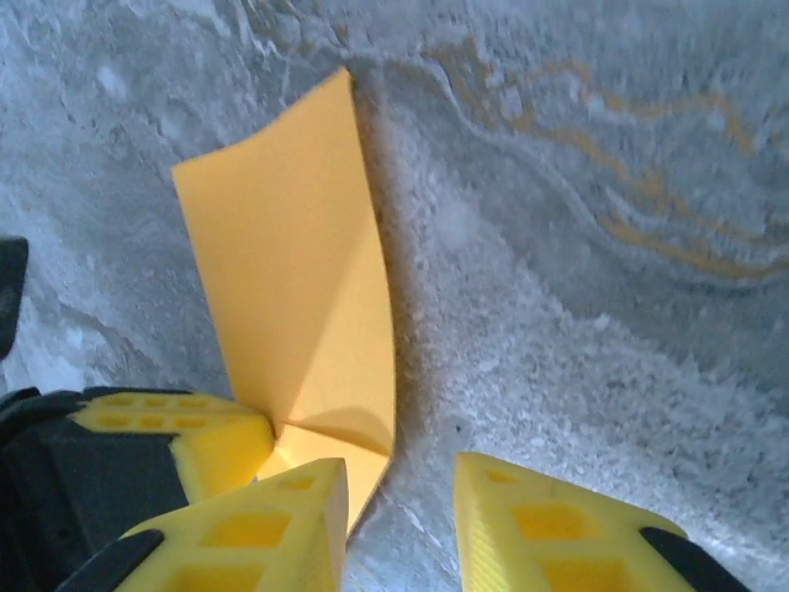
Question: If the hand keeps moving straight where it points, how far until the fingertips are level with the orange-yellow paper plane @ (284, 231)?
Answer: 8.1 centimetres

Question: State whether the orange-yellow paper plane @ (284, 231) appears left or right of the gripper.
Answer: left

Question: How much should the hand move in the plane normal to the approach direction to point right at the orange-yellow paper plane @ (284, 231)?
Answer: left 3.7 centimetres and up 2.4 centimetres

